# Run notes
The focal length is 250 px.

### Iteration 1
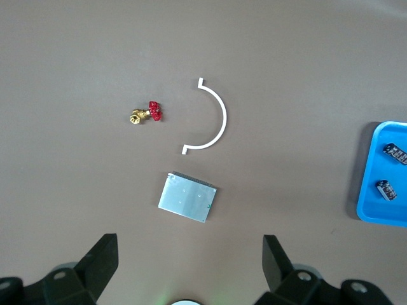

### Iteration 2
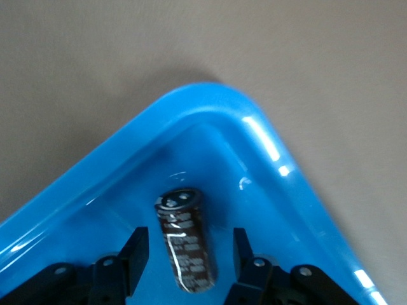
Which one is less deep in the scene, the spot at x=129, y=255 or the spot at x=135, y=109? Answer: the spot at x=129, y=255
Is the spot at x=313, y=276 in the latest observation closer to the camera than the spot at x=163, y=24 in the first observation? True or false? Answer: true
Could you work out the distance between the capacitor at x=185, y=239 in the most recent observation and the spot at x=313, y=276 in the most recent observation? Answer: approximately 6.4 centimeters
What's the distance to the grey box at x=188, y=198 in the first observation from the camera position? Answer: approximately 63.9 centimeters
